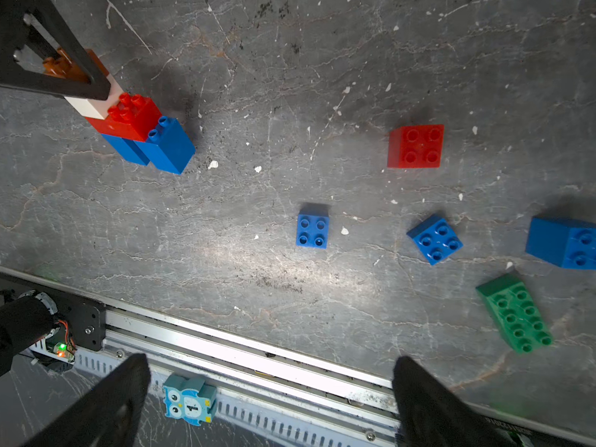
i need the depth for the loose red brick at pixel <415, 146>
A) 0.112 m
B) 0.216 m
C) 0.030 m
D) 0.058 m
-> B) 0.216 m
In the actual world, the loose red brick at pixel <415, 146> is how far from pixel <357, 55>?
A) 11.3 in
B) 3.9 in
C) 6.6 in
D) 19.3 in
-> B) 3.9 in
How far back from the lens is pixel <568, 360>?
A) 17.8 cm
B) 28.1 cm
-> B) 28.1 cm
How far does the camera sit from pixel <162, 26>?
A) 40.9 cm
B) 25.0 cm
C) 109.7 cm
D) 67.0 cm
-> B) 25.0 cm
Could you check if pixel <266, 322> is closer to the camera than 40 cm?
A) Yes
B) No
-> A) Yes
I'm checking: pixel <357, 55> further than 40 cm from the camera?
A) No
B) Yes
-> A) No
